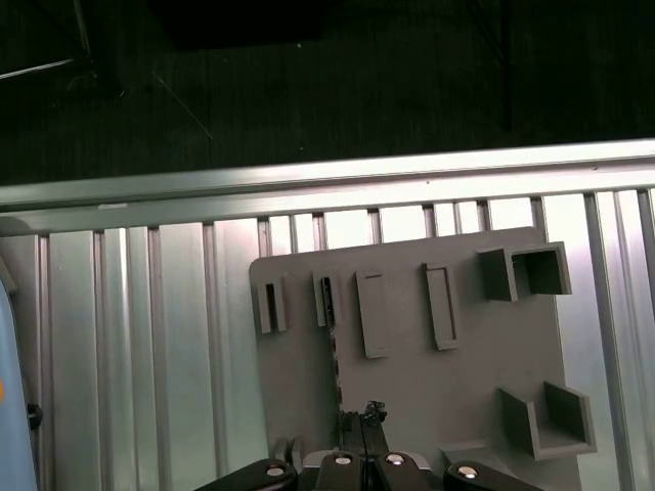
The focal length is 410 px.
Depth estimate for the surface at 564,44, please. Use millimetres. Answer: approx. 1168 millimetres
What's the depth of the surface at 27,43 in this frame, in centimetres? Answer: approx. 118 centimetres
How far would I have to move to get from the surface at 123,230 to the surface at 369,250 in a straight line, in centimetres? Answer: approx. 18 centimetres
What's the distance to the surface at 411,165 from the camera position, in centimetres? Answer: approx. 29 centimetres
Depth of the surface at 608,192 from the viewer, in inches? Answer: approx. 12 inches
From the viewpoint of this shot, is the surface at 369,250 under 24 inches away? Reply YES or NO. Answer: YES
